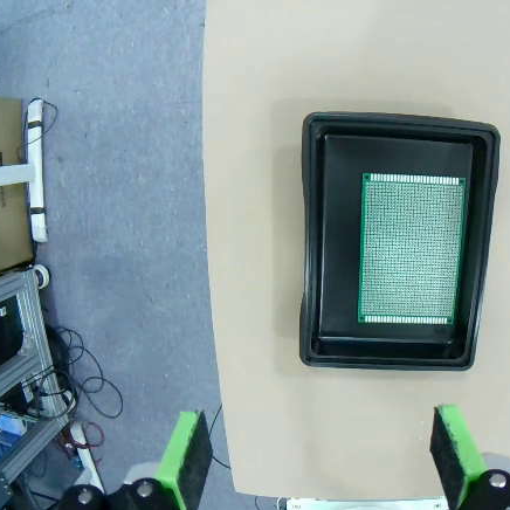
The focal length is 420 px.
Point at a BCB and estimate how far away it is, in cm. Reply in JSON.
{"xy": [412, 248], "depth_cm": 31.8}
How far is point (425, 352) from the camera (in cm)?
32.5
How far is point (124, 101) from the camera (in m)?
1.129
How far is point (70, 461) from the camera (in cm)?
159.1
